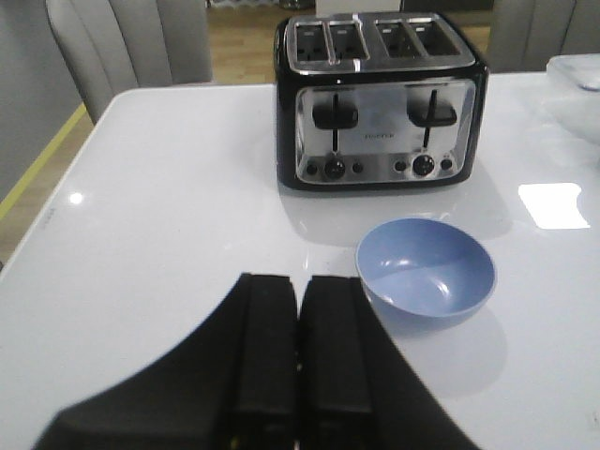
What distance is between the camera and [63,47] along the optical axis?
4.351 feet

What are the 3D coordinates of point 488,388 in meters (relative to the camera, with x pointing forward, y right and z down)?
(0.412, 0.167, 0.164)

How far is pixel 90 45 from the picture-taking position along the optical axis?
1.392 meters

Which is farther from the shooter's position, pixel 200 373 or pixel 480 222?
pixel 480 222

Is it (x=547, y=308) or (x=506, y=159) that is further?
(x=506, y=159)

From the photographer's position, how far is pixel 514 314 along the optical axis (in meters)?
0.473

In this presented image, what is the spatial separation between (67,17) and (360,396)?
151.5 cm

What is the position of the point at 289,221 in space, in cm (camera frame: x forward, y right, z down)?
(59.7, -1.5, 2.3)

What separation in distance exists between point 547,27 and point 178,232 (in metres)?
1.530

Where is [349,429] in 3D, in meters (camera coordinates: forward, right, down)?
(0.070, 0.007, 0.034)

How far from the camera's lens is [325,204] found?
0.621m

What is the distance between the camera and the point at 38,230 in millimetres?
600

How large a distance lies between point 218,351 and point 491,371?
412mm

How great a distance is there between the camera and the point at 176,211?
2.041 feet

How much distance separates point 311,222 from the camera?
59.3 centimetres

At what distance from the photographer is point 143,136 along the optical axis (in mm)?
781

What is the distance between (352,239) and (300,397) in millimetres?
492

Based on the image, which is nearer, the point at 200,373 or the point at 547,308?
the point at 200,373

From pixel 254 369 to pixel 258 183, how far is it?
591 mm

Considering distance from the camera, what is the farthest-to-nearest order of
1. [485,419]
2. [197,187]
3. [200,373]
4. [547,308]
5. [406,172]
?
[197,187] → [406,172] → [547,308] → [485,419] → [200,373]

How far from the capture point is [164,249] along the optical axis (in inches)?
22.24

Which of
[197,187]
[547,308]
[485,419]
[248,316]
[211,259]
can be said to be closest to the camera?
[248,316]
